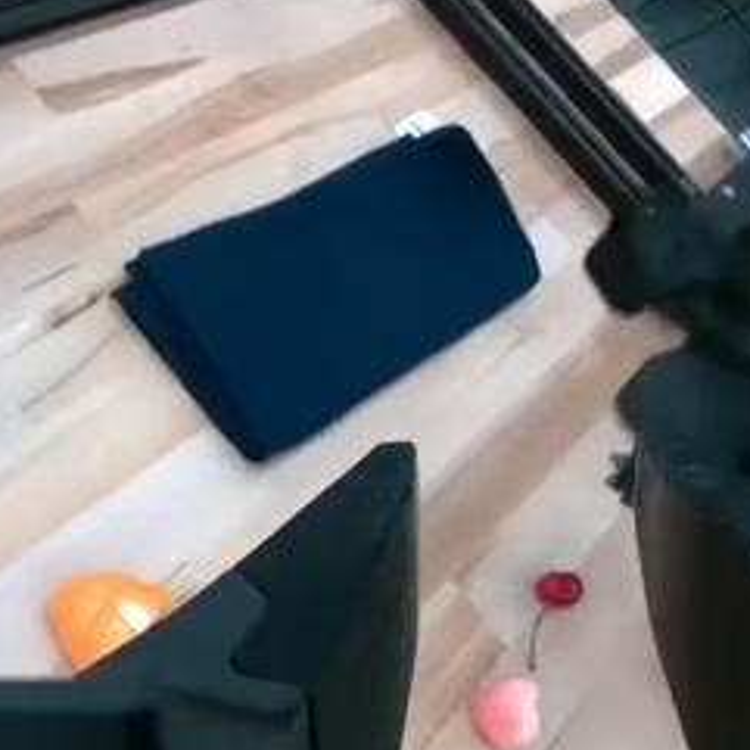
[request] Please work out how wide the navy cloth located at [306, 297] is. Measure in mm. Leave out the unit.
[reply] 116
